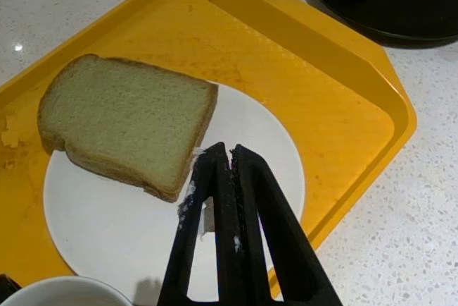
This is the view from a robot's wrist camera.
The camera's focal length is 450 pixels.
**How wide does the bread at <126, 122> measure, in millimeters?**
134 mm.

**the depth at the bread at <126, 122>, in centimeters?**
37 cm.

